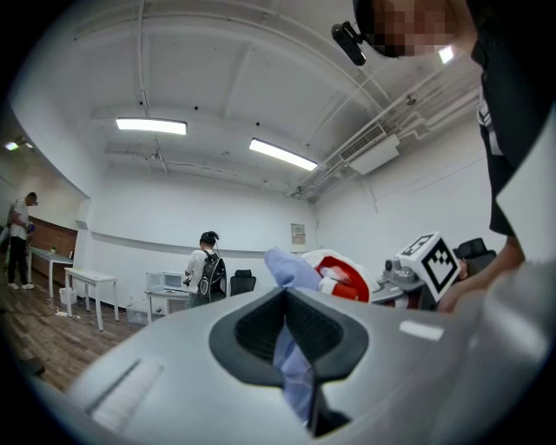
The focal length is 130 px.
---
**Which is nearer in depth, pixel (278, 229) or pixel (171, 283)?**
pixel (171, 283)

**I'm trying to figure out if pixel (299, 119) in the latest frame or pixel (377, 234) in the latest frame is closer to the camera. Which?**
pixel (299, 119) in the latest frame

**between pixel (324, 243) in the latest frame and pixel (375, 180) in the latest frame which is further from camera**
pixel (324, 243) in the latest frame

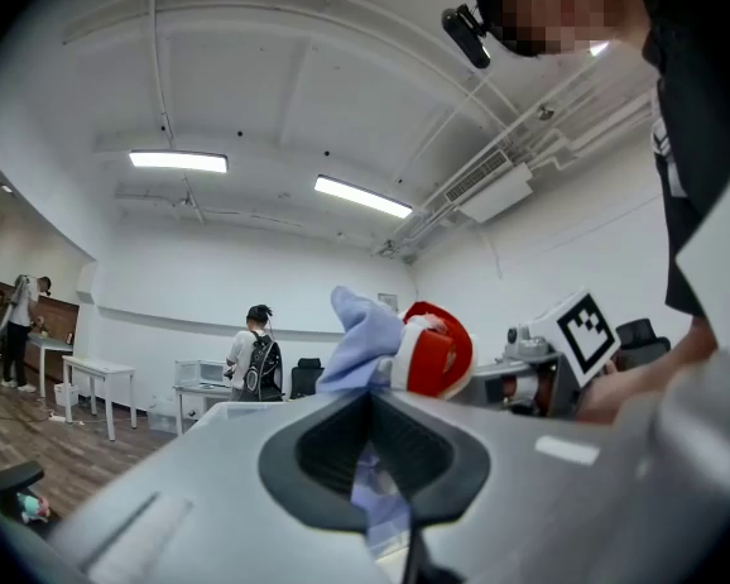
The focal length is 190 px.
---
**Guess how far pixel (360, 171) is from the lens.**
2.25 m

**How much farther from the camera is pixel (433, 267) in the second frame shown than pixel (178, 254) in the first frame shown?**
1.32 m

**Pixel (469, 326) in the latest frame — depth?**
2.61 m

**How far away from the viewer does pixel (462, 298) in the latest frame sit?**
2.77 m

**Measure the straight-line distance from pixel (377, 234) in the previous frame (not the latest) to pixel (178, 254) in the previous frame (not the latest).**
3.80 m

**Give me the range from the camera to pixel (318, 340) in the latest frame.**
2.78 m

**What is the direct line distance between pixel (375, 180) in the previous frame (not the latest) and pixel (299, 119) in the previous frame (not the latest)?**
1.90 m

